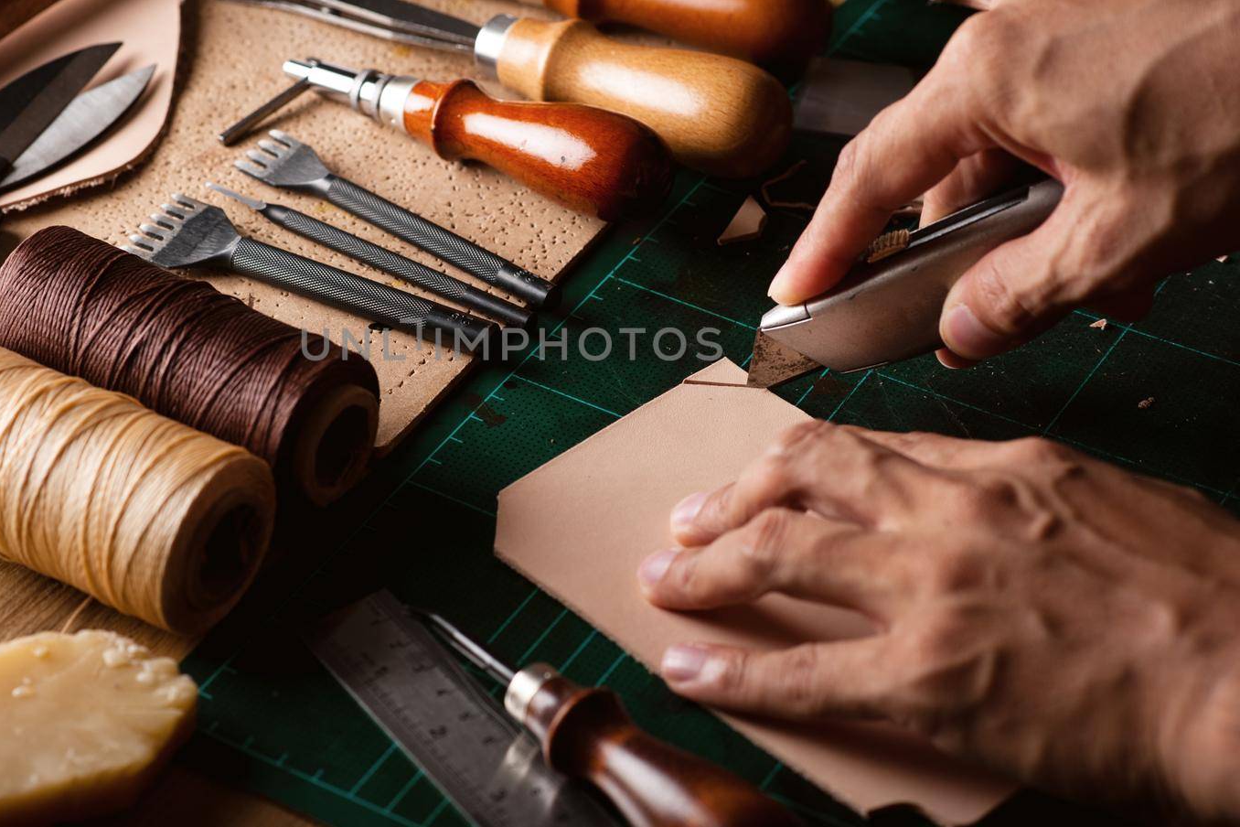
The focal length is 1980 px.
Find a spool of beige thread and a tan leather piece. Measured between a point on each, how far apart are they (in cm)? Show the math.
Spool of beige thread: pixel (64, 477), depth: about 54.5 cm
Tan leather piece: pixel (630, 523), depth: about 58.6 cm
Offset across the image: about 15.9 cm
Depth offset = 58.6 - 54.5 = 4.1 cm
Straight-line distance = sqrt(offset across the image^2 + depth offset^2) = sqrt(15.9^2 + 4.1^2) = 16.4 cm
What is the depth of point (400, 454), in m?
0.62
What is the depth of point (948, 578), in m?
0.50
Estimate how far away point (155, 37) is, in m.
0.77
